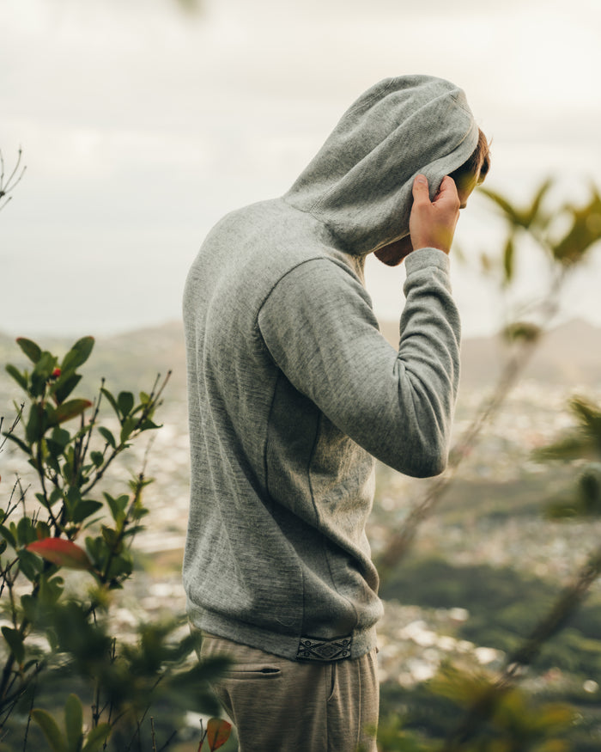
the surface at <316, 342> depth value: 148 centimeters
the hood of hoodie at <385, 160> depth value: 169 centimeters
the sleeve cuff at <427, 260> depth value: 161 centimeters
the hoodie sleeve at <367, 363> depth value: 147 centimeters
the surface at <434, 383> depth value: 150 centimeters
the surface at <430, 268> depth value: 159 centimeters
